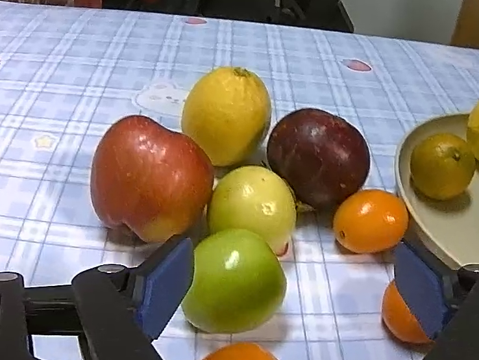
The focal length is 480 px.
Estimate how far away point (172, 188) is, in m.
0.208
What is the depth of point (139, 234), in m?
0.215
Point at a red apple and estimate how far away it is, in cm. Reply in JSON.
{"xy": [148, 178], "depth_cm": 20.7}
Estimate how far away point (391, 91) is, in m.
0.408
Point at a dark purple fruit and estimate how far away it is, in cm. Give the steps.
Pixel: (319, 156)
Opposite edges: (285, 115), (352, 194)
Size in pixels = √((352 - 285)² + (194 - 115)²) = 104 px
Actual size ≈ 5.6 cm
Depth = focal length · actual size / size in pixels = 480 · 5.6 / 104 = 25.8 cm
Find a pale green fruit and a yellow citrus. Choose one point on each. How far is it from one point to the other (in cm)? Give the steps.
Pale green fruit: at (250, 208), depth ≈ 22.2 cm
Yellow citrus: at (226, 114), depth ≈ 25.8 cm
Gap in the image plane ≈ 4.8 cm
Depth gap = 25.8 - 22.2 = 3.6 cm
Distance = √(gap in the image plane² + depth gap²) = √(4.8² + 3.6²) = 6.0 cm
